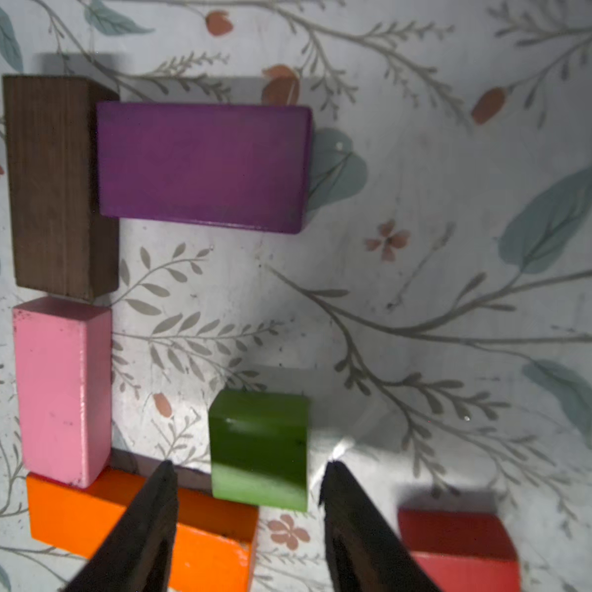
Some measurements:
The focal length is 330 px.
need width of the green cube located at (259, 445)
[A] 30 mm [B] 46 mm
[A]
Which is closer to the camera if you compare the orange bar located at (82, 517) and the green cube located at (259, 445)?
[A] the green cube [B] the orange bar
[A]
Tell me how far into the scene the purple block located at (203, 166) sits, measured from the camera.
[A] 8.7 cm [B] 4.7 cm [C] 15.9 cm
[A]
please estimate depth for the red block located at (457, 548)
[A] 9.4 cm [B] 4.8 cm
[A]
